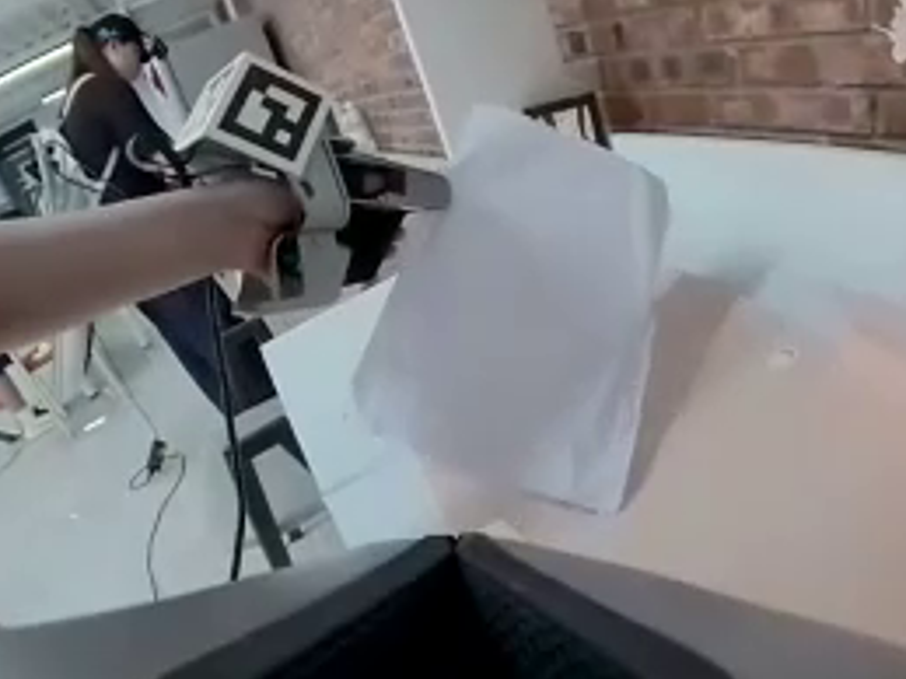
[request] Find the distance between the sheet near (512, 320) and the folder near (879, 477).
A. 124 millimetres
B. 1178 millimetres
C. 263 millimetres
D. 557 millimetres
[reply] C
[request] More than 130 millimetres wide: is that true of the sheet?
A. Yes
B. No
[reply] A
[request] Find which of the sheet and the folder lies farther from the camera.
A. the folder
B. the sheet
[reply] B
